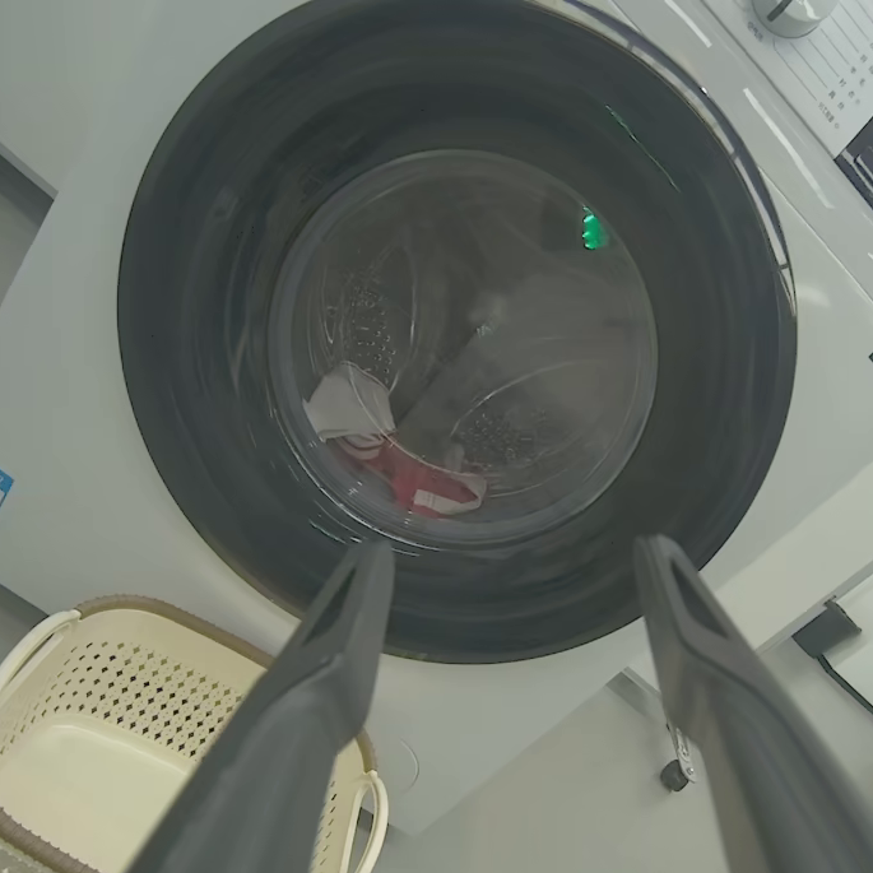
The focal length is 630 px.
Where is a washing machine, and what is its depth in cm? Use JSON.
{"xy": [509, 282], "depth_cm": 45.2}
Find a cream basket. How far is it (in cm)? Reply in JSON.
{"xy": [119, 686], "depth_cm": 49.9}
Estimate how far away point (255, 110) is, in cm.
36.9
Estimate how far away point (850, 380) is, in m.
0.422
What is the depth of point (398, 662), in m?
0.530
